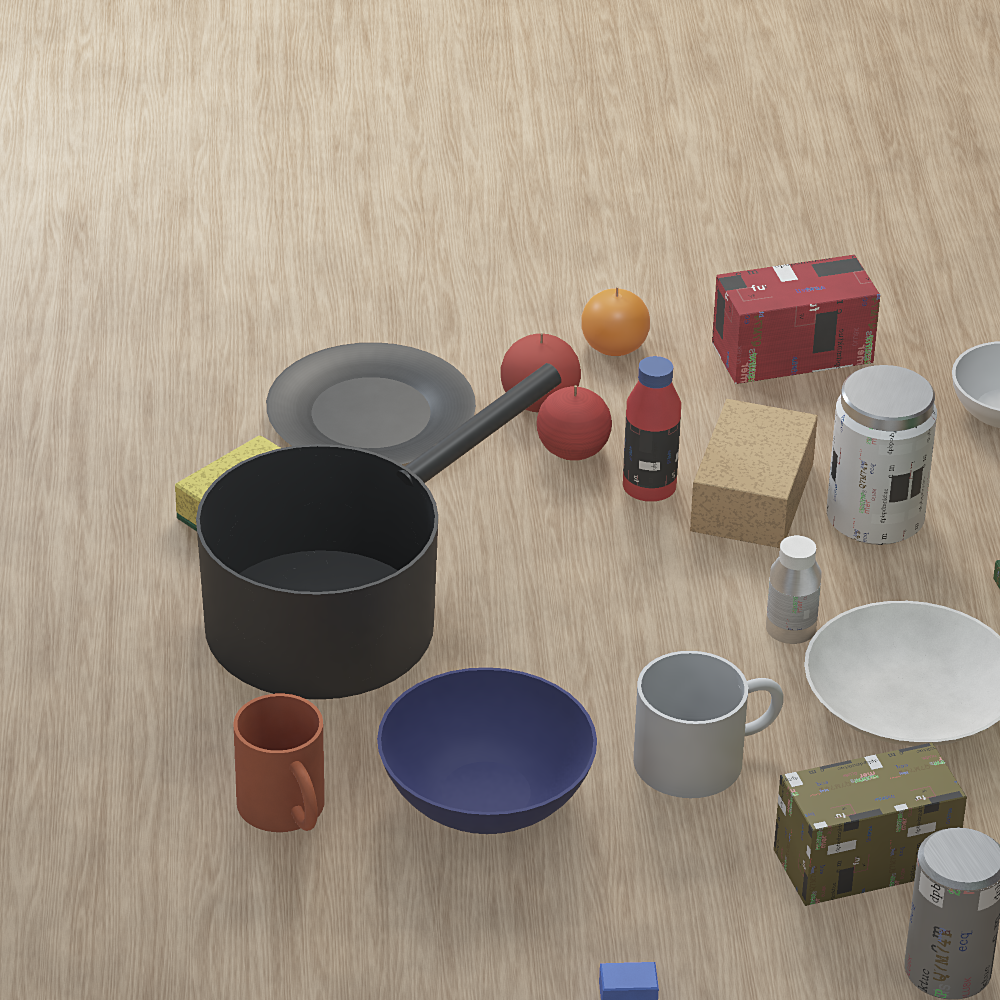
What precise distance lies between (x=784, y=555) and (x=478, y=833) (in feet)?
1.22

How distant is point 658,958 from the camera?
2.67 m

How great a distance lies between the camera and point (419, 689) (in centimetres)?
282.7

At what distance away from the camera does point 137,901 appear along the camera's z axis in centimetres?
271.2

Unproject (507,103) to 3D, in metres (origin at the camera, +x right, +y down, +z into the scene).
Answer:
(0.008, -0.410, 3.639)

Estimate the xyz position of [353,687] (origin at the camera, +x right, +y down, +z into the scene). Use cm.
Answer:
(-12.1, 15.4, 290.0)

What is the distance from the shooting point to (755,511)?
305.0 cm

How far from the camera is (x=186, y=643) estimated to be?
295.4 cm

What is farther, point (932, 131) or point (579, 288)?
point (932, 131)

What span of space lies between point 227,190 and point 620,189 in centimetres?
39.2

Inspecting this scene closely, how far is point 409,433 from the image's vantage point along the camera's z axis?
3.18 meters

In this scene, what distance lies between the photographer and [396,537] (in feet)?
9.87

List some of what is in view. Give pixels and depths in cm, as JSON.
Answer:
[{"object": "jar", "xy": [881, 455], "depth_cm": 300.7}]

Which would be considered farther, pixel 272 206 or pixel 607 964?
pixel 272 206

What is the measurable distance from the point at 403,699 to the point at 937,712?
0.45m

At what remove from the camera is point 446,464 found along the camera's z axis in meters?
2.98

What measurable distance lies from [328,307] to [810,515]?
53.5 centimetres
